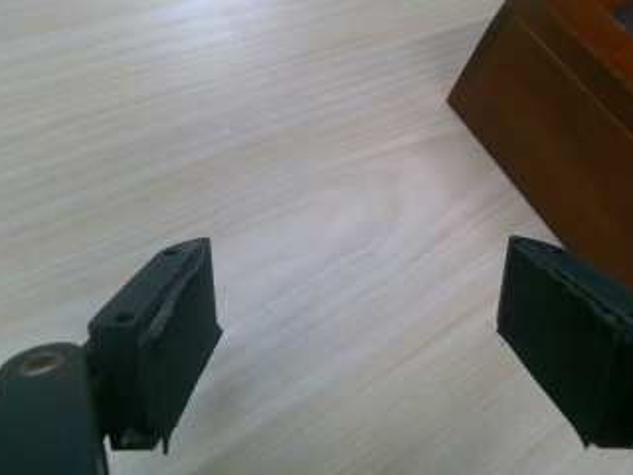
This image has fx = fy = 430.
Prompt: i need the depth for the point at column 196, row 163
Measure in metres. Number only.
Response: 0.166

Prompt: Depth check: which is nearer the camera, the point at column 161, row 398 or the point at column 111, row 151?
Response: point at column 161, row 398

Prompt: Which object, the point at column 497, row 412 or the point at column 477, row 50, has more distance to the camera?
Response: point at column 477, row 50

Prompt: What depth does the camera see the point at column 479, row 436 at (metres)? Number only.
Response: 0.139

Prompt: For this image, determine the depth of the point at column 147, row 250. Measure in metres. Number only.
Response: 0.148

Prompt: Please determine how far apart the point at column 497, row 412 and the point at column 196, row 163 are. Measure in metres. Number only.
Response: 0.140

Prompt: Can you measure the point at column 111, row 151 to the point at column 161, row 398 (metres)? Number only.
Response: 0.125

